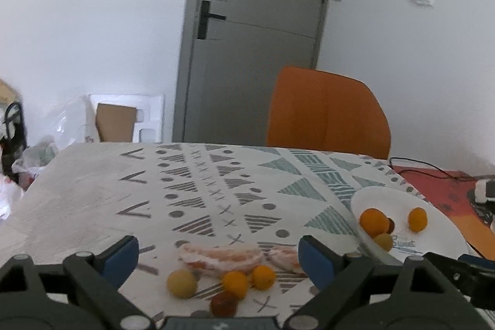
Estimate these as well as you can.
the small round yellow-brown fruit at 180,282 width, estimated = 28 mm
